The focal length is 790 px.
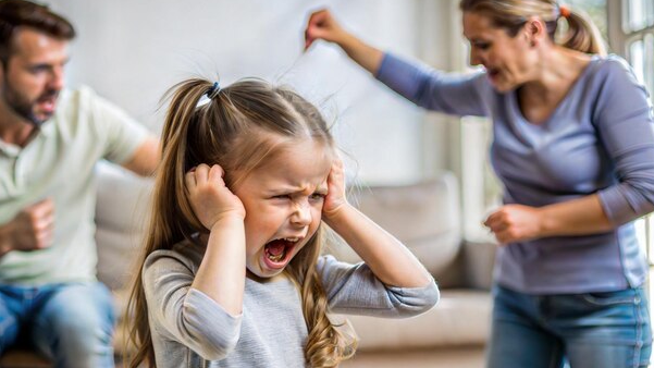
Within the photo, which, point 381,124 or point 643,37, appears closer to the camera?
point 643,37

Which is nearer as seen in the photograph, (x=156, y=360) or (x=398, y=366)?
(x=156, y=360)

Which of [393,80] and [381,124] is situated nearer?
[393,80]

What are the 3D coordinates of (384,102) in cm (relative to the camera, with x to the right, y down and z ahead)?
(28, -39, 381)

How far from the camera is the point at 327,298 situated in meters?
1.11

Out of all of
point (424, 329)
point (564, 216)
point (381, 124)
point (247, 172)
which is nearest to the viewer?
point (247, 172)

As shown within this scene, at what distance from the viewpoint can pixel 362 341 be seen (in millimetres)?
2540

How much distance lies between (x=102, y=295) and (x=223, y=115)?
1084 millimetres

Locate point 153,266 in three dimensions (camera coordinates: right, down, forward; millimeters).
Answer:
(-224, 106, 1017)

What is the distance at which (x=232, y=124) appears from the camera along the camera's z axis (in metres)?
1.02

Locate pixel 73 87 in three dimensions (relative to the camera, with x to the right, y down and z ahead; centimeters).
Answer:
(-109, -41, 337)

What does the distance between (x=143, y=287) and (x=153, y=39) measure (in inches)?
101

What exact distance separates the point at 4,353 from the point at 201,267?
1.29m

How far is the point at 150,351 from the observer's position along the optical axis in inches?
44.7

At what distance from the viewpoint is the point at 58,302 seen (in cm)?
185

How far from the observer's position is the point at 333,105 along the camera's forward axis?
44.0 inches

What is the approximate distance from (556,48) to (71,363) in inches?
48.7

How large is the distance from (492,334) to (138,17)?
98.9 inches

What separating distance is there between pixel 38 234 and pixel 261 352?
92cm

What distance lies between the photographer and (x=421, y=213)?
3.24m

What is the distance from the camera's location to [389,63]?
165 centimetres

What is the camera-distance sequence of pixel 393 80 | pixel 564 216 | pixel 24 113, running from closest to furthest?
1. pixel 564 216
2. pixel 393 80
3. pixel 24 113

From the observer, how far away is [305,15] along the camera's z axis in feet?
12.1
